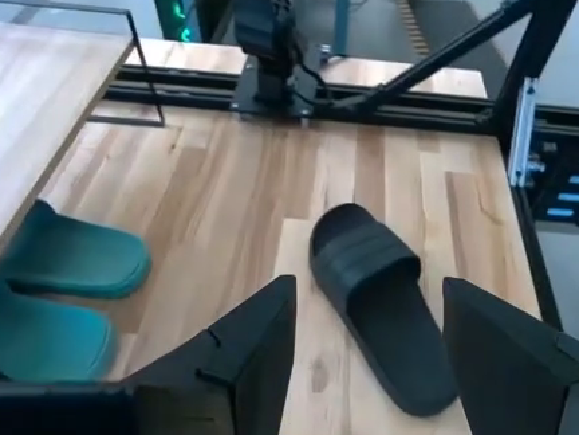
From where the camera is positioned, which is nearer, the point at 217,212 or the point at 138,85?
the point at 217,212

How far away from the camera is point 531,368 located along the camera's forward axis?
0.06 meters

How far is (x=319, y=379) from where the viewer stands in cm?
44.0

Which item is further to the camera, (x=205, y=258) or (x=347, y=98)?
(x=347, y=98)

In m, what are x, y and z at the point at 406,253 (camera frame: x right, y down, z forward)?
(0.127, 0.038, 0.456)

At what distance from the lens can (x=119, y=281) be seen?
0.49m

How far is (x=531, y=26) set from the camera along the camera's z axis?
0.53m

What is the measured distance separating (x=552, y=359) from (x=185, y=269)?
49.4cm

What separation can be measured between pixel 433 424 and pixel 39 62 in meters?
0.58

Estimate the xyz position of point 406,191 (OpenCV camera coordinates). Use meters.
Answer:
(0.166, -0.037, 0.598)

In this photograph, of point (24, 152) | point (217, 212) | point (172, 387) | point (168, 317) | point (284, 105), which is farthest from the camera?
point (284, 105)

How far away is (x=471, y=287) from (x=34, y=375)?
0.45 metres

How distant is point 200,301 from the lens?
499 mm

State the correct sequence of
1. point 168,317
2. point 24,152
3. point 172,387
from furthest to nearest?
1. point 168,317
2. point 24,152
3. point 172,387

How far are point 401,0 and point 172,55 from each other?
2.39 m

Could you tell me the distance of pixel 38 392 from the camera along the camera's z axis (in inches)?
1.45

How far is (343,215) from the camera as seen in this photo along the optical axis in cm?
51.7

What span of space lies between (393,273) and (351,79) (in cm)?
42.8

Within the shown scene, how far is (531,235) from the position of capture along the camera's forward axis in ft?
1.79

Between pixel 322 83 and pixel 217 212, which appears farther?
pixel 322 83

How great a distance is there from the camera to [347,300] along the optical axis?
0.44m

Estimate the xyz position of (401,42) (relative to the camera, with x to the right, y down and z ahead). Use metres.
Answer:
(0.629, -0.980, 2.383)

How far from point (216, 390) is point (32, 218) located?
55.1 cm
